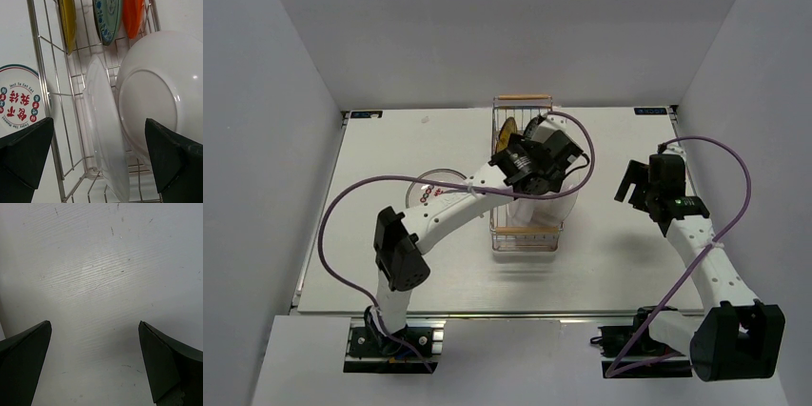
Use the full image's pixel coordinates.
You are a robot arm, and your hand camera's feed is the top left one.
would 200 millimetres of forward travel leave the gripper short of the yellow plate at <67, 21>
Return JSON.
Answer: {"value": false}
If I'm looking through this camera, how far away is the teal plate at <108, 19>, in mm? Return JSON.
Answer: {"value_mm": 300}
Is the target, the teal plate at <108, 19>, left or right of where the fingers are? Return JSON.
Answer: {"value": "right"}
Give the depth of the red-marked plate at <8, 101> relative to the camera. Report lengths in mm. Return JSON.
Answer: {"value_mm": 413}
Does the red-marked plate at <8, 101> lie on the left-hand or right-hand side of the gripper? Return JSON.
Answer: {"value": "left"}
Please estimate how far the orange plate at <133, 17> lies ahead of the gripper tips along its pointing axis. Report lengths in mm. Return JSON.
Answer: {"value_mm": 150}
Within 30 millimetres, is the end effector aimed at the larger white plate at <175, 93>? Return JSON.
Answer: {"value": false}
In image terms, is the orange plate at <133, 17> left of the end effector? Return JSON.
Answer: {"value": false}
